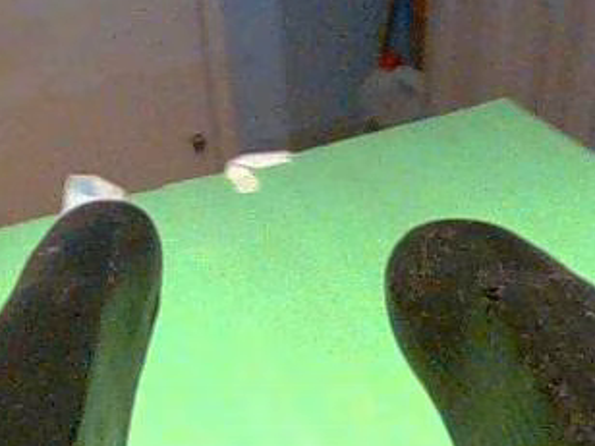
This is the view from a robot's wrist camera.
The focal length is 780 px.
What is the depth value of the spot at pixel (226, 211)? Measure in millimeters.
535 millimeters

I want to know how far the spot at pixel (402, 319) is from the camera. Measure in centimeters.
9.9 centimeters

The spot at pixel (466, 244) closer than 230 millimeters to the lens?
yes

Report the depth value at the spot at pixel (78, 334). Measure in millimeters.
69 millimeters

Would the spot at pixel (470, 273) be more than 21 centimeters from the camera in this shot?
no

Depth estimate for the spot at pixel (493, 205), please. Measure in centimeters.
52.9 centimeters

